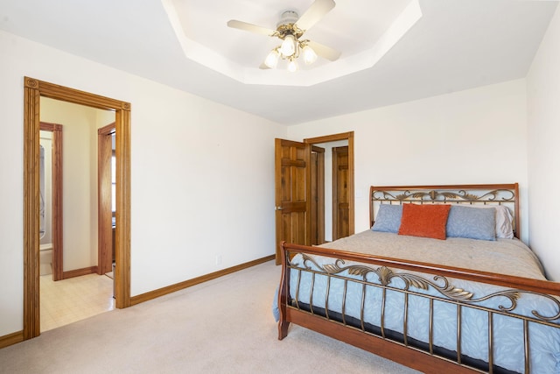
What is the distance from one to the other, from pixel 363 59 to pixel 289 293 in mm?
2283

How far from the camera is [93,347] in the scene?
2010mm

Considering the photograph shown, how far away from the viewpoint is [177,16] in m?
2.02

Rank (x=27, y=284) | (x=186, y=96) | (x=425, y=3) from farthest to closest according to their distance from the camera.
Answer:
(x=186, y=96) > (x=27, y=284) > (x=425, y=3)

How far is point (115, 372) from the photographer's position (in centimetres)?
173

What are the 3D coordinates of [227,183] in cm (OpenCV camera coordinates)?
(-75, -5, 377)

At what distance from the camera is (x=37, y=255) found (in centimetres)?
216

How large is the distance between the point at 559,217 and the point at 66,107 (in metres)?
5.28

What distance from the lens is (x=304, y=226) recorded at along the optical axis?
14.9 ft

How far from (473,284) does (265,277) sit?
260cm

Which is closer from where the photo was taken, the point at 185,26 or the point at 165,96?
the point at 185,26

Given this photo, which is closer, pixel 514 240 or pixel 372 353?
pixel 372 353

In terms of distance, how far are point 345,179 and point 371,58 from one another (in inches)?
126

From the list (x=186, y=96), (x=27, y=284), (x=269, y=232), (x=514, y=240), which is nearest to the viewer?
(x=27, y=284)

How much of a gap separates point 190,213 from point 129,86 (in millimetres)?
1539

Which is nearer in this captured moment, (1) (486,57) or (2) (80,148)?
(1) (486,57)

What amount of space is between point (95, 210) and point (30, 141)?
78.7 inches

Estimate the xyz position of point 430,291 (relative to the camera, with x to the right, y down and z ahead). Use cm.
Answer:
(85, 58, 149)

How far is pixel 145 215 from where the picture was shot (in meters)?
2.88

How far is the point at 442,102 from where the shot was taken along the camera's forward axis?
3.34 metres

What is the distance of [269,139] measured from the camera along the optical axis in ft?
14.9

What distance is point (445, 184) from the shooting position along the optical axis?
3.31 metres

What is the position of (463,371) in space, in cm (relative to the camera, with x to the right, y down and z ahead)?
(95, 96, 138)
